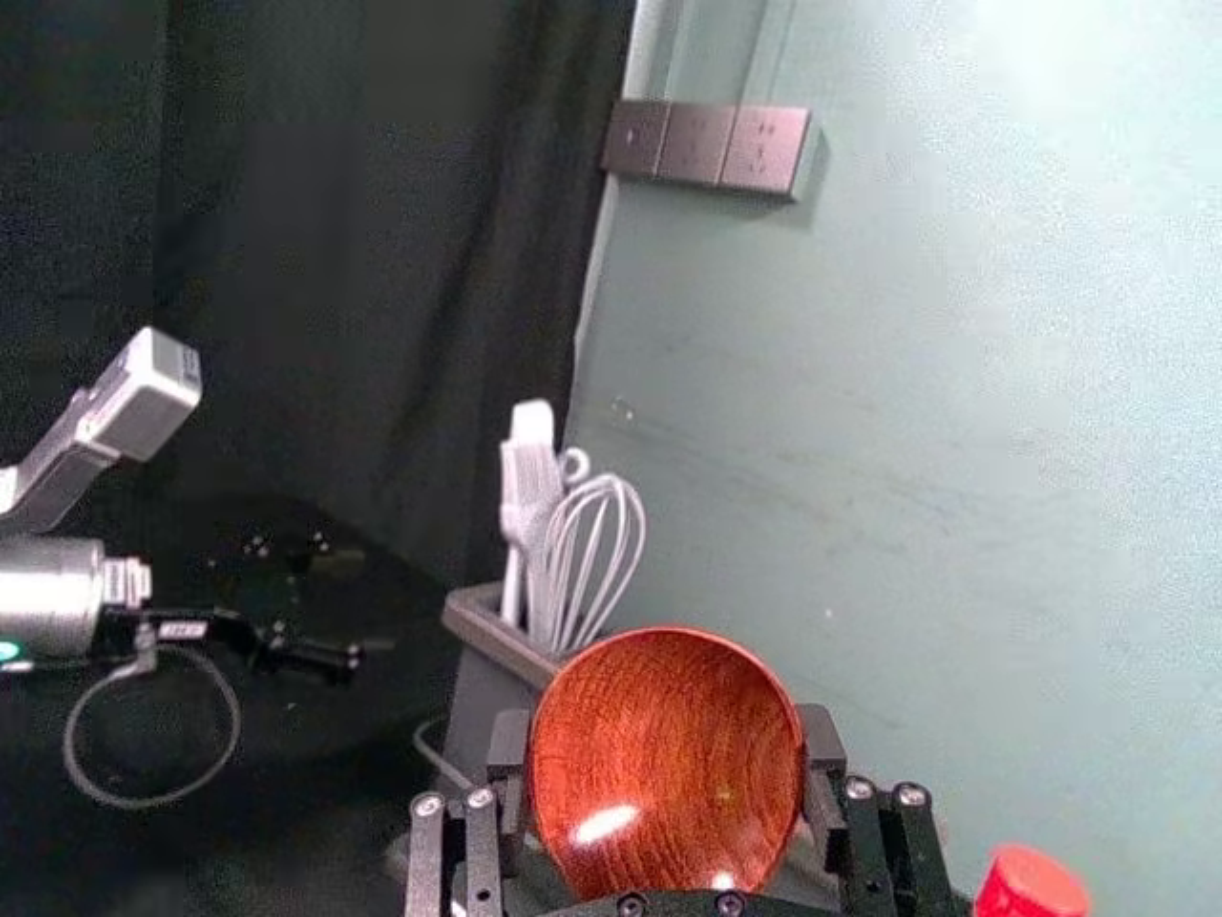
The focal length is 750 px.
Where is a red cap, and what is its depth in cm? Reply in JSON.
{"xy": [1028, 883], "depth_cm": 24.7}
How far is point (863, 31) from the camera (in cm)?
78.0
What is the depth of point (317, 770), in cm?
45.6
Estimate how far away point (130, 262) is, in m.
0.681
